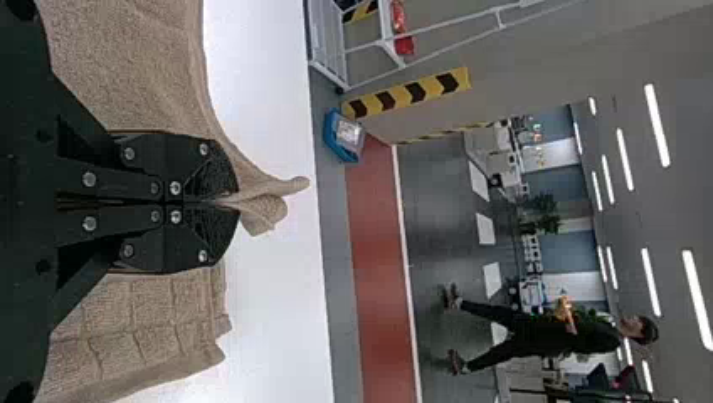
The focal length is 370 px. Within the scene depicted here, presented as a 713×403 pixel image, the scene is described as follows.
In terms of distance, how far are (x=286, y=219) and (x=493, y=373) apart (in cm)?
609.3

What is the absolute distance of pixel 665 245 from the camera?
5625 millimetres

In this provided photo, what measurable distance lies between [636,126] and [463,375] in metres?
5.186

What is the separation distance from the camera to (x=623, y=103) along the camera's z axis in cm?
663.7

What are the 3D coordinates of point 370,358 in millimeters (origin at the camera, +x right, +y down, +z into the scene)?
(56, 1013, 2322)

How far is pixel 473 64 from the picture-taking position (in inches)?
77.08

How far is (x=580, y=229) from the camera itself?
11266mm

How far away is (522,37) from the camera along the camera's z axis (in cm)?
184.7

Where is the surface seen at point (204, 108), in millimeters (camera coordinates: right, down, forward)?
(-130, -76, 301)

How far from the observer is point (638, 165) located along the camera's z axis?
636.5 cm

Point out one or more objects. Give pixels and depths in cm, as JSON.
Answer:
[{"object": "towel", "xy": [138, 64], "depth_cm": 25.4}]

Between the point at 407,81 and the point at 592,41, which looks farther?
the point at 407,81

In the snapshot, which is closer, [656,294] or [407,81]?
[407,81]

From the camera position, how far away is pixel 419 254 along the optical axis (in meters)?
3.373

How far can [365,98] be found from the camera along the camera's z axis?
2.237 metres

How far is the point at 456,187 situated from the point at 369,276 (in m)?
3.100

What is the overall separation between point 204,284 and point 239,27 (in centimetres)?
26.0

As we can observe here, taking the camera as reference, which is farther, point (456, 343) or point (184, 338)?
point (456, 343)
